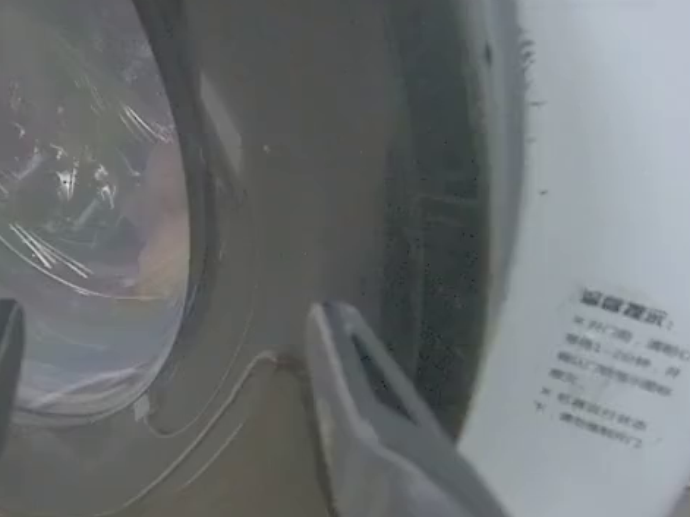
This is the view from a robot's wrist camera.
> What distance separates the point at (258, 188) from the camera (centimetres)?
Approx. 19.1 centimetres
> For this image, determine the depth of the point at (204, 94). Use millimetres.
Approx. 189 millimetres
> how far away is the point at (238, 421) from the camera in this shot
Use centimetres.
Approx. 22.8 centimetres
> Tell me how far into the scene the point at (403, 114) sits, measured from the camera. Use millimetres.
Approx. 163 millimetres
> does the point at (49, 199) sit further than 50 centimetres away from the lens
No
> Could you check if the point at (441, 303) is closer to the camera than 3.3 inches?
No
